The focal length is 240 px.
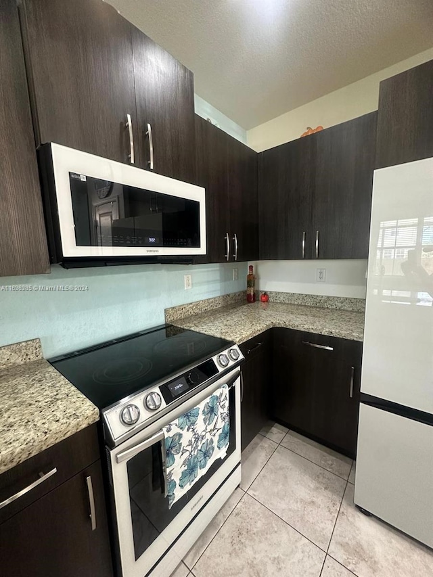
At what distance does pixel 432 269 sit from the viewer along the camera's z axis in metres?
0.96

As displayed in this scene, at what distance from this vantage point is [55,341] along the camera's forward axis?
1.21 m

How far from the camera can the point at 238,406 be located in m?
1.37

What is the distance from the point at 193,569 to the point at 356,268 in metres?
2.03

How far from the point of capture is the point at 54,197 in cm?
84

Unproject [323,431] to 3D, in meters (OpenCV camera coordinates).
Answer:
(0.74, 1.00, 1.66)

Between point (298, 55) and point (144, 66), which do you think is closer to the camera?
point (144, 66)

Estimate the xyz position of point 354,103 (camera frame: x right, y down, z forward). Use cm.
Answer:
(102, -137, 177)

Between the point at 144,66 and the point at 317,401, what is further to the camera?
the point at 317,401

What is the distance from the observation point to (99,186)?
942 mm

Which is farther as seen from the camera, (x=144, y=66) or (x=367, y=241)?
(x=367, y=241)

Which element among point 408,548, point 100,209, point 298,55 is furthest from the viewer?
point 298,55

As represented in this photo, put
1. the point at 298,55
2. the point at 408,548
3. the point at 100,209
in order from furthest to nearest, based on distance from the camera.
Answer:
1. the point at 298,55
2. the point at 408,548
3. the point at 100,209

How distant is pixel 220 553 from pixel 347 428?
3.25ft

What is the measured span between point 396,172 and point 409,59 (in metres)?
1.20

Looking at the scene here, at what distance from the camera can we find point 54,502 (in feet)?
2.32

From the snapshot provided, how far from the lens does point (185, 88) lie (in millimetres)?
1274

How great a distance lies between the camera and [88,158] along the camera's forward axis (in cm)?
91

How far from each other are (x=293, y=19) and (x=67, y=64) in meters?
1.20

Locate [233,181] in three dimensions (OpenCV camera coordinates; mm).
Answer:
(121, -782, 1748)

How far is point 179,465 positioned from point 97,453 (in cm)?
35

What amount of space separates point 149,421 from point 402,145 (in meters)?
1.53

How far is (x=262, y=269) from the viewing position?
2.43m
